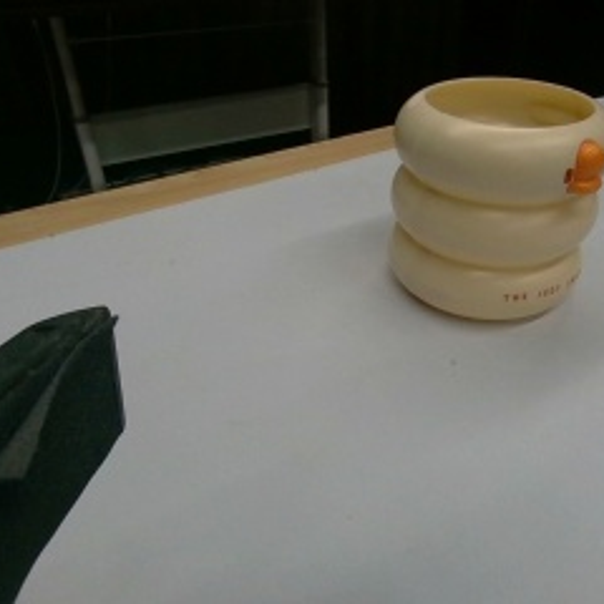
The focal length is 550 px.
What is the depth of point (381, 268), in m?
0.33
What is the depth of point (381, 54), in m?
2.29
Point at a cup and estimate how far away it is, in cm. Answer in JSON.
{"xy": [504, 139], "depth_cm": 22.6}
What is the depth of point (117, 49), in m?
1.52
